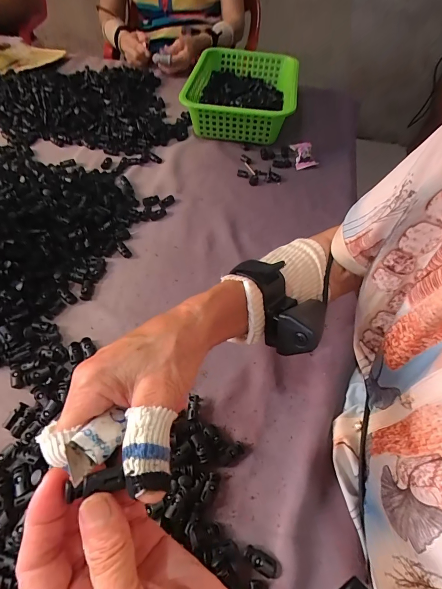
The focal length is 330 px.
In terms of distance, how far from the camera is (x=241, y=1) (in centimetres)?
99.0

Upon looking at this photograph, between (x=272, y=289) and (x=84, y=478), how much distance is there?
18.6 centimetres

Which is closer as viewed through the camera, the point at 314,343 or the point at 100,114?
the point at 314,343

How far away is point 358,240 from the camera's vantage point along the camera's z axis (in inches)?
11.84

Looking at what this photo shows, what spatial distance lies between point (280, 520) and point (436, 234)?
28.1 centimetres

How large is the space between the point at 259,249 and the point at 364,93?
135.5 cm

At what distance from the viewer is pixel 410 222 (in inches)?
10.01

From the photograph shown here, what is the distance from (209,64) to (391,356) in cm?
78.7

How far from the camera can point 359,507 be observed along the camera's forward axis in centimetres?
30.7

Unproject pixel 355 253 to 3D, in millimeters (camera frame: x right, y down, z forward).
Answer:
(125, -38, 307)

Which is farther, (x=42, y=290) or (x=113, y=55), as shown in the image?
(x=113, y=55)

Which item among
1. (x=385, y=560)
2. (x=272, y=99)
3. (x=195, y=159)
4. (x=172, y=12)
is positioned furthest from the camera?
(x=172, y=12)

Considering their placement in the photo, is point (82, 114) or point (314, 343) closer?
point (314, 343)

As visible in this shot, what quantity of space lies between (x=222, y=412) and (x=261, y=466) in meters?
0.07

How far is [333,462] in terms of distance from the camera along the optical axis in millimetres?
335

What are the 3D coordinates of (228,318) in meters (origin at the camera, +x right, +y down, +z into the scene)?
(0.006, 0.018, 0.252)

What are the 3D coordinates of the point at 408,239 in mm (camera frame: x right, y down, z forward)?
(150, -44, 264)

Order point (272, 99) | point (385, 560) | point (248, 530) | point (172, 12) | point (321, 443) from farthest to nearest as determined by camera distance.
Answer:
point (172, 12) → point (272, 99) → point (321, 443) → point (248, 530) → point (385, 560)

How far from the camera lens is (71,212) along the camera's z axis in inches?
19.06

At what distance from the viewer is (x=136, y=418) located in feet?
0.58

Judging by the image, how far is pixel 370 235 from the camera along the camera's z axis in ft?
0.94

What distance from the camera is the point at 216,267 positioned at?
0.48 meters

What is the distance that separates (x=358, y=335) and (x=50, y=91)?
76.0cm
